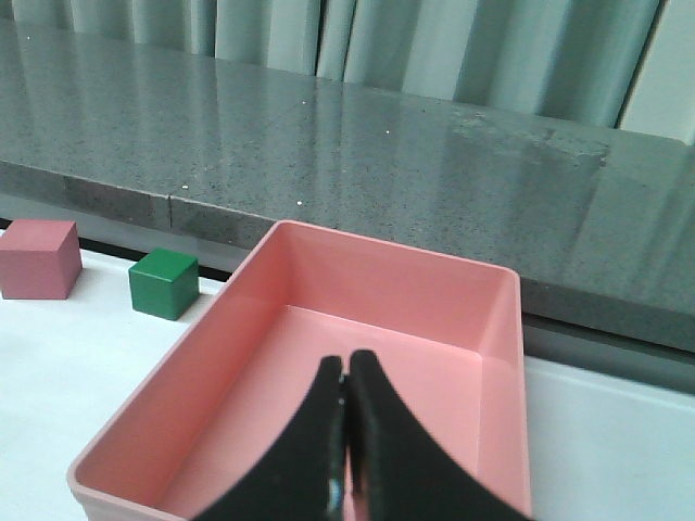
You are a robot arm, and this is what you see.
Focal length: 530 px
Compare the depth of the spot at (123,183) and the spot at (602,47). Which is farther? -> The spot at (602,47)
What distance is the spot at (89,413) from the camera at? -> 429mm
Give me the range from the camera to the spot at (203,156). -> 652mm
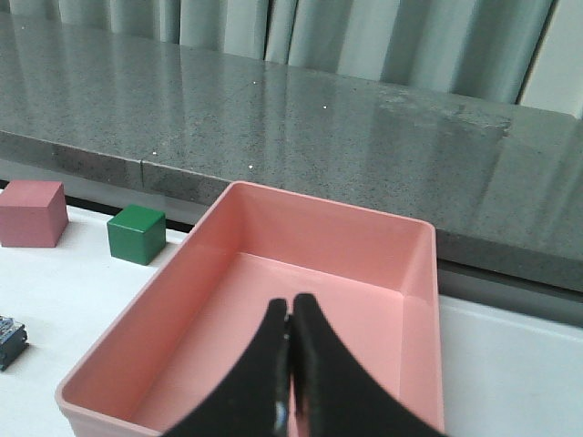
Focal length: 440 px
Compare the depth of the spot at (158,198) and the spot at (363,391). Which is farther? -> The spot at (158,198)
What distance is the spot at (114,254) from the camera at? -> 535mm
Give me the range from the camera to the spot at (16,215). -> 527mm
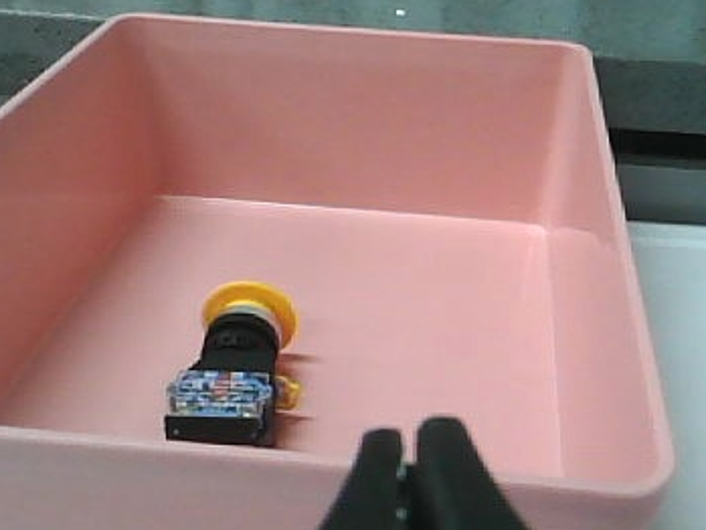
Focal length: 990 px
Compare the depth of the spot at (75,87) and the spot at (553,399). Which is farther? -> The spot at (75,87)
What distance is the spot at (136,63) from the camera at? -> 499mm
Give me the range from the camera to the spot at (61,348). -> 416mm
